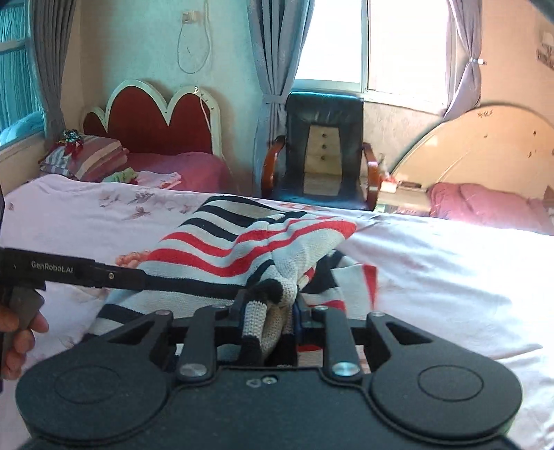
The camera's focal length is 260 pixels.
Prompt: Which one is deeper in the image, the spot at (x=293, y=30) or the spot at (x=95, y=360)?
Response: spot at (x=293, y=30)

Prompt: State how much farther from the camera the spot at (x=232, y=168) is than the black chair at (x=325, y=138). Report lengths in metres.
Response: 0.34

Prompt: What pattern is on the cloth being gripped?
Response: It has red, black and white stripes.

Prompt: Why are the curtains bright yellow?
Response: The curtains aren't yellow; they are a greyish colour.

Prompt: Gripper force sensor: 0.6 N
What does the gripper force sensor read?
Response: 0.6 N

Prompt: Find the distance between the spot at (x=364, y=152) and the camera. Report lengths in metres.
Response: 1.30

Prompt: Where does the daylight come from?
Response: Bright daylight comes in through the windows.

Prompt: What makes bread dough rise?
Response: Yeast

